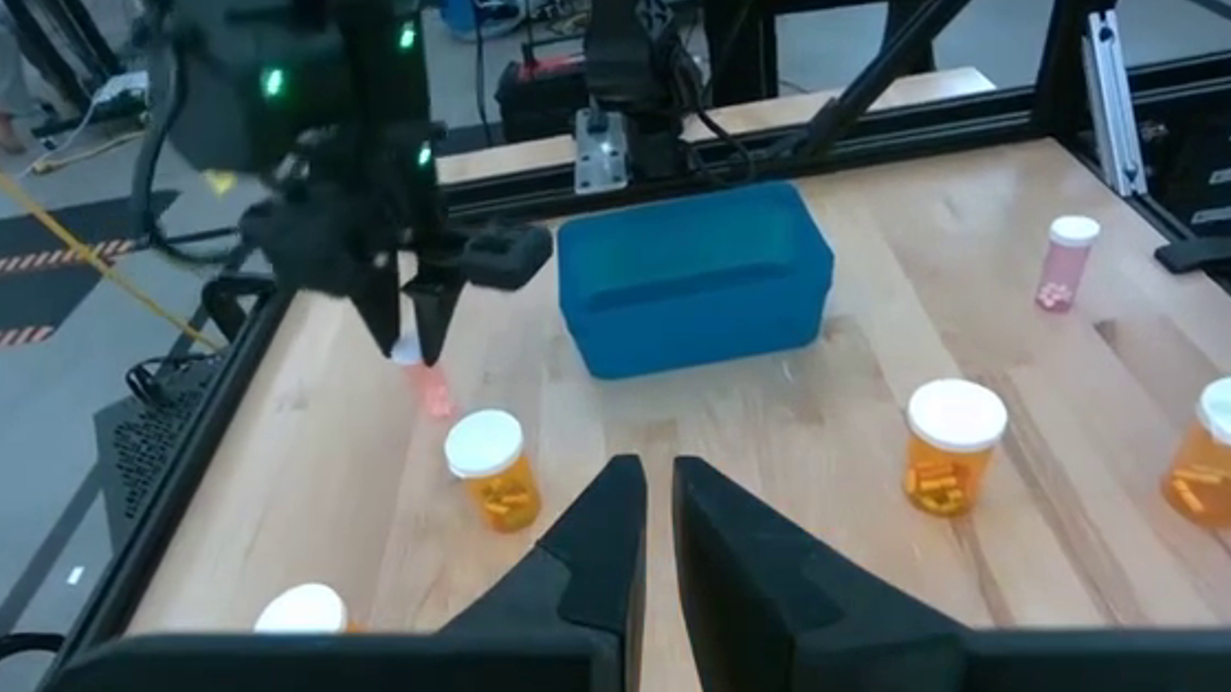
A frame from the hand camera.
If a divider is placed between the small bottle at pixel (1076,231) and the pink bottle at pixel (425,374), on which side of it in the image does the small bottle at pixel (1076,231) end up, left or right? right
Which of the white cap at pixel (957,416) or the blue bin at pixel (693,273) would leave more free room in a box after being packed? the white cap
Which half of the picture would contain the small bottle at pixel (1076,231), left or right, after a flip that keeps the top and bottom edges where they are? left
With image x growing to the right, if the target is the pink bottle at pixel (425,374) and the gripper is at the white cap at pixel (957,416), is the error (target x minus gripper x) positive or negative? negative
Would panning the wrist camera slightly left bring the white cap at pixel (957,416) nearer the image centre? no
